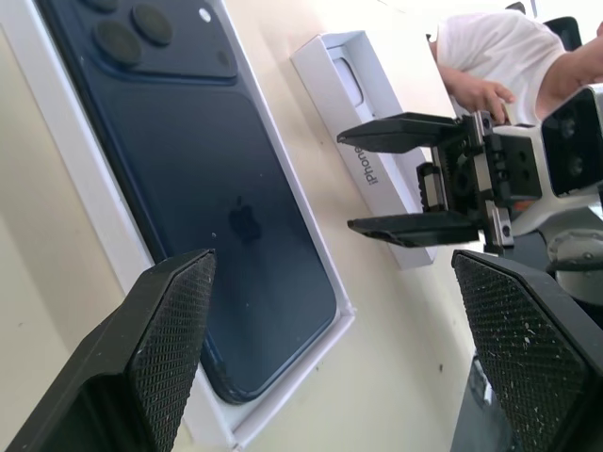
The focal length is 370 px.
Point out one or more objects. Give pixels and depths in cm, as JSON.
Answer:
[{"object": "white lid", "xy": [384, 186], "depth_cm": 31.4}]

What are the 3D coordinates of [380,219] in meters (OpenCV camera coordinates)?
(0.041, -0.004, 0.196)

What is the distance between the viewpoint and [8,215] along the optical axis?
0.406 ft

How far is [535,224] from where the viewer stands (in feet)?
0.688

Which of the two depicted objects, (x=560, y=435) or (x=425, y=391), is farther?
(x=425, y=391)

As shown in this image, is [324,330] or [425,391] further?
[425,391]

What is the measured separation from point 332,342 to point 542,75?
1.000m

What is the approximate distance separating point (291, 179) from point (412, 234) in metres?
0.073

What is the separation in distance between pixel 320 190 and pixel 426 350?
171mm

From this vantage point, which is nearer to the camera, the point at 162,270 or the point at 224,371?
the point at 162,270

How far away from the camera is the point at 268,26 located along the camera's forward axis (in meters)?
0.300

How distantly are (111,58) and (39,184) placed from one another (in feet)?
0.172

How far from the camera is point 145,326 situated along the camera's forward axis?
0.063 meters

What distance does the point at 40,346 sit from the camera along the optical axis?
120 mm

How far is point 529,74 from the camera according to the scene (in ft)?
2.957

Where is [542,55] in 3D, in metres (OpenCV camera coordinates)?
(0.590, -0.423, 0.898)

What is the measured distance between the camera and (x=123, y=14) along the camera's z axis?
14.0 cm

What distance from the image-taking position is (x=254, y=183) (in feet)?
0.601
